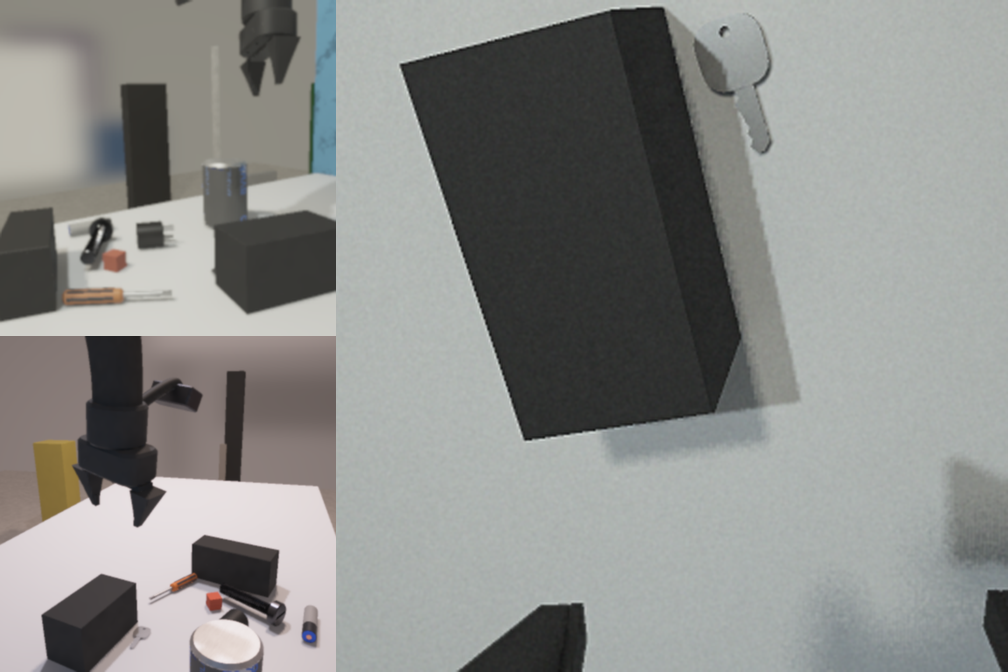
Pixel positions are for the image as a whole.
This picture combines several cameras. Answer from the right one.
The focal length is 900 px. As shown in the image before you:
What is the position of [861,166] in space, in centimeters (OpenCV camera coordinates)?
(6.9, -6.2, 32.4)

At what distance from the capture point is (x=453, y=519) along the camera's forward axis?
417 mm

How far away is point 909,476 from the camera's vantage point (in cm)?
36.4

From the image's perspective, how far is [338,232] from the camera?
14.78 inches

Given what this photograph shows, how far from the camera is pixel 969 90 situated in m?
0.307

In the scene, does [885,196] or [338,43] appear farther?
[338,43]

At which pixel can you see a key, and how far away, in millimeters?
(736, 66), 317 millimeters

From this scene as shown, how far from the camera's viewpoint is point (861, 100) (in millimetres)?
316

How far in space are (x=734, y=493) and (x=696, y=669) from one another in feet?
0.320

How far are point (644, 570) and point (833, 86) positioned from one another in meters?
0.225

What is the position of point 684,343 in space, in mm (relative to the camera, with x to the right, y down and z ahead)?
(4, 3, 284)

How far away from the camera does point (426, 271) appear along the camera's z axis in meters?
0.374

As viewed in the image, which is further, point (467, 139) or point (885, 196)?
point (885, 196)

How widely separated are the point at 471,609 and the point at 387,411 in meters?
0.107

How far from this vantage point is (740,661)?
16.29 inches

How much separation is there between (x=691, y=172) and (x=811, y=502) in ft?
0.496

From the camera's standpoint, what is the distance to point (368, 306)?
385 mm

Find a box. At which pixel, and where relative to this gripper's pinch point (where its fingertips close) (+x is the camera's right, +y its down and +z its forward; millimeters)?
(583,220), offset (-45, -78, 139)
